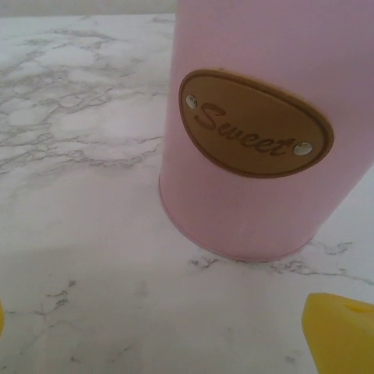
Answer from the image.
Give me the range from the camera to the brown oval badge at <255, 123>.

10.4cm

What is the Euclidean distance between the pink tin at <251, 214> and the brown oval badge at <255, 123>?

4.9cm

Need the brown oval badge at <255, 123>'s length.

5.8cm

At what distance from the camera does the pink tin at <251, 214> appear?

13.8cm

